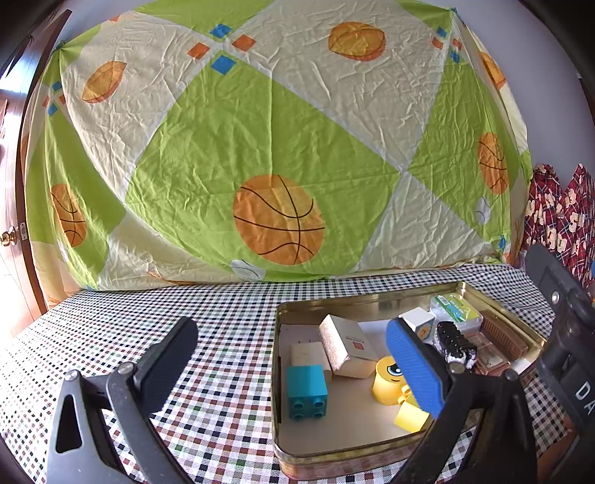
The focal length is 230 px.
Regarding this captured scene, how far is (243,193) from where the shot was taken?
366 mm

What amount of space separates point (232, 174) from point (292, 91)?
18.2 centimetres

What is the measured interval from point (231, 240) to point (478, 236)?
555mm

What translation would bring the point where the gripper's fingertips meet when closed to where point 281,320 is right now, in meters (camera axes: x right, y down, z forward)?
(-0.012, 0.048, 0.147)

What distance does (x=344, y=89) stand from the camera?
32.5 cm

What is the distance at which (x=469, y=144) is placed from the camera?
35.4cm

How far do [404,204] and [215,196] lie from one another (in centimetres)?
34.4

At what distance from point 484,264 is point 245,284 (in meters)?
0.573

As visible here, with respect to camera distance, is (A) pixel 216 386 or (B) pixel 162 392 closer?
(B) pixel 162 392

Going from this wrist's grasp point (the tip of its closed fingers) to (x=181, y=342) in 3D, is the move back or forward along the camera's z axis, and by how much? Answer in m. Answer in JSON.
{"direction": "back", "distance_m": 0.044}

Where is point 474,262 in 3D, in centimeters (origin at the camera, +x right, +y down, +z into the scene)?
(45.5, 2.0, 42.9)

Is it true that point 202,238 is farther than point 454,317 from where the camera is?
Yes

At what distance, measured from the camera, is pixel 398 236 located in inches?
15.91

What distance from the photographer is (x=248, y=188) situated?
36.4cm

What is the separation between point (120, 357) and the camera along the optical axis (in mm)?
220

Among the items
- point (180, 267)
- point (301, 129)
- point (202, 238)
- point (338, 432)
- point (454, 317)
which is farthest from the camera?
point (180, 267)

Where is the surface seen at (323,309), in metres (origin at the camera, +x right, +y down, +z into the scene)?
(0.041, 0.068, 0.277)

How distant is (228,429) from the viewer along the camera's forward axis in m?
0.149

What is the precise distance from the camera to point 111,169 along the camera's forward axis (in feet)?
1.081

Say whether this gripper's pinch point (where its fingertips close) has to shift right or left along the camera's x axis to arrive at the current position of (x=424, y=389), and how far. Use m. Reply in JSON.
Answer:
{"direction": "right", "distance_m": 0.050}

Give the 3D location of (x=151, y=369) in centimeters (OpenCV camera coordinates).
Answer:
(-5.0, 4.1, 6.3)

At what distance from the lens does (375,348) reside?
0.240 meters

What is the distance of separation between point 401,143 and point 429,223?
0.168m

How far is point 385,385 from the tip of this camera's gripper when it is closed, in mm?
113

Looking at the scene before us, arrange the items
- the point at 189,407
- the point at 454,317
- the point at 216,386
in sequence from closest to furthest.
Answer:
the point at 189,407 → the point at 216,386 → the point at 454,317

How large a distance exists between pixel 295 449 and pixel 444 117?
0.590m

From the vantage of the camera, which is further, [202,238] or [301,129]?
[202,238]
